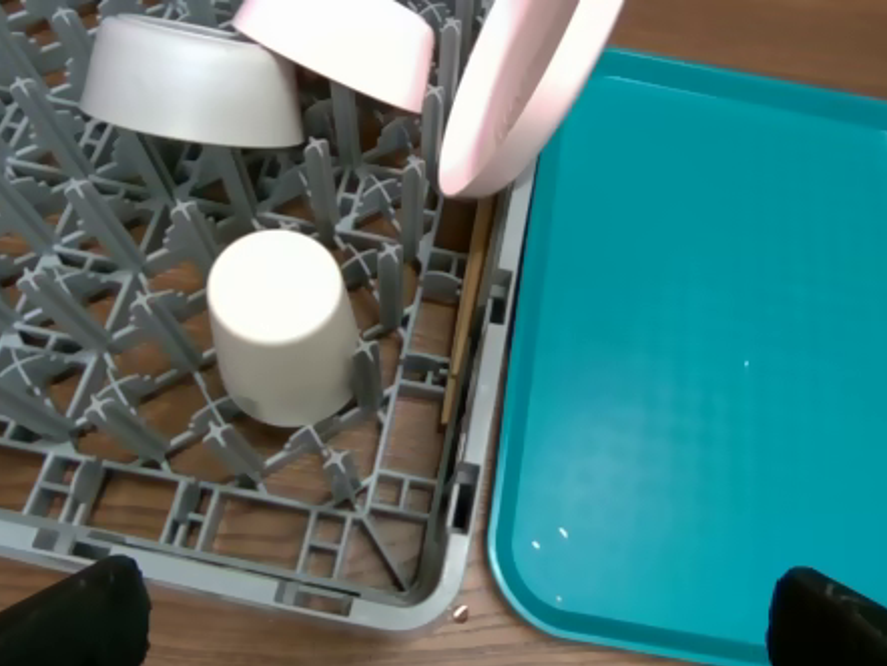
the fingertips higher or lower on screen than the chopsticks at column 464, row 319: lower
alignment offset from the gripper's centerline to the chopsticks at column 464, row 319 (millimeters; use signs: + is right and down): [2, 71]
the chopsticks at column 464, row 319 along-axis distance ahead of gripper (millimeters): 277
